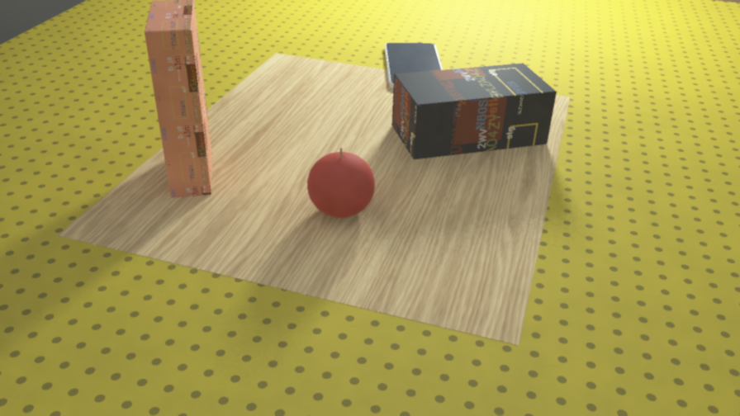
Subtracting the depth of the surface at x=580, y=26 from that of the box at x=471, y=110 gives -402 millimeters.
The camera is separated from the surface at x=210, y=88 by 933 millimeters.
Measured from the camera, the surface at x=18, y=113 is 860 millimeters away.
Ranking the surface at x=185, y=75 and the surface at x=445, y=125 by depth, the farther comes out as the surface at x=445, y=125.
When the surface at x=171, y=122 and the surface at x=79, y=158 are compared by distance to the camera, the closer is the surface at x=171, y=122.
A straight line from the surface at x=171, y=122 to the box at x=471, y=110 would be 320 millimeters long.
